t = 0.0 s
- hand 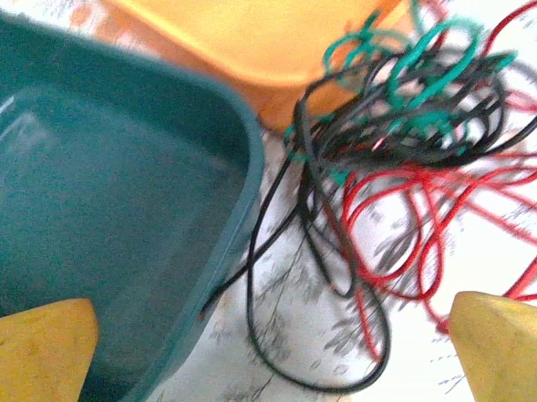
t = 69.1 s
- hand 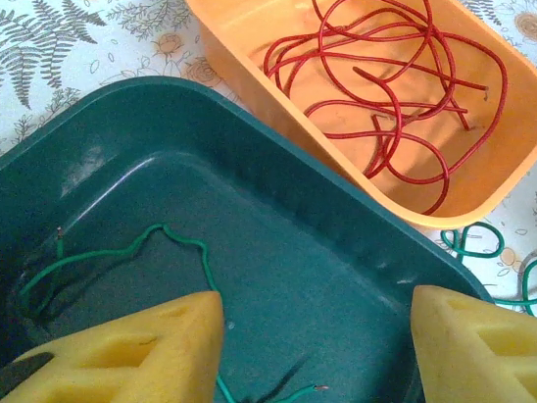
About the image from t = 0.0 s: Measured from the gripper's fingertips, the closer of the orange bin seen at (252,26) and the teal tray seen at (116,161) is the teal tray.
